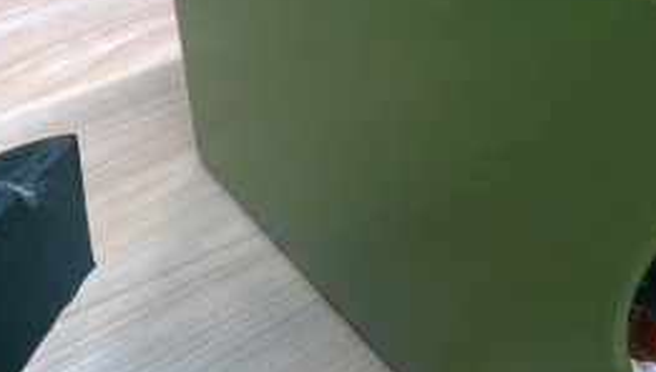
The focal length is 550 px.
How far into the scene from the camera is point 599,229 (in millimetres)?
82

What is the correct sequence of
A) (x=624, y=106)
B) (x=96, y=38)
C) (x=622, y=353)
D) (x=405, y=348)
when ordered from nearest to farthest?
(x=624, y=106)
(x=622, y=353)
(x=405, y=348)
(x=96, y=38)

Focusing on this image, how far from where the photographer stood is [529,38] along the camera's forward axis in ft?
0.248

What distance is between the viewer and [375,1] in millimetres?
96

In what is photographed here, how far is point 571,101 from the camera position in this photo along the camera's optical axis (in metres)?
0.075

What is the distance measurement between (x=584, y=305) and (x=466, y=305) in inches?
1.15

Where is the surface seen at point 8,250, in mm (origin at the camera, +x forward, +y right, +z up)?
(66, -40, -8)

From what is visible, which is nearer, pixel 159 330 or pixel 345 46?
pixel 345 46

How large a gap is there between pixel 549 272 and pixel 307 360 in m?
0.091

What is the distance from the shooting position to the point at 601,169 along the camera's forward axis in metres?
0.076

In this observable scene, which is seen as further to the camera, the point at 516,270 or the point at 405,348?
the point at 405,348

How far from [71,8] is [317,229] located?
0.212 m

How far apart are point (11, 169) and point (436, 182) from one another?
72 mm

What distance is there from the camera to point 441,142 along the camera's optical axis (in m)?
0.100

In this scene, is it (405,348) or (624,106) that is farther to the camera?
(405,348)

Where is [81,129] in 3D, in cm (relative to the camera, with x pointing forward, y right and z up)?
(22.1, -10.3, 2.4)

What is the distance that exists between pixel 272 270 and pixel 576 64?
130 mm

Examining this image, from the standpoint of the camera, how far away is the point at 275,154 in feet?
0.513

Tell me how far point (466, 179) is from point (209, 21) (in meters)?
0.090

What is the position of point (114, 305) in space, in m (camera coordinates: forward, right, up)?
(0.171, -0.067, -0.037)

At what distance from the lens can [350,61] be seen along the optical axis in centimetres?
11.0

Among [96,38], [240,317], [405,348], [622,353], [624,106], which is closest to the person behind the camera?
[624,106]

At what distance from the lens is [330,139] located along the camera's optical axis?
0.130m
